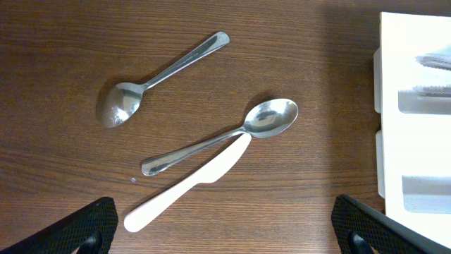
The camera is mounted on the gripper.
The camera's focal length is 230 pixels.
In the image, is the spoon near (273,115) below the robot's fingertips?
Nope.

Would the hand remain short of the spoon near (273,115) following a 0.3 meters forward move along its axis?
Nope.

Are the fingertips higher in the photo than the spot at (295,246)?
Yep.

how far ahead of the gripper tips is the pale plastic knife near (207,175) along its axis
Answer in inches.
5.8

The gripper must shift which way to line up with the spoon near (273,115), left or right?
right

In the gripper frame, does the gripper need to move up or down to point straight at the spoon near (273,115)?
down

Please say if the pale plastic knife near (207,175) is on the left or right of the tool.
left

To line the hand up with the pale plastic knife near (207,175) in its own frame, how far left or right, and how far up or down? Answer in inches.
0.9 left and 3.8 down

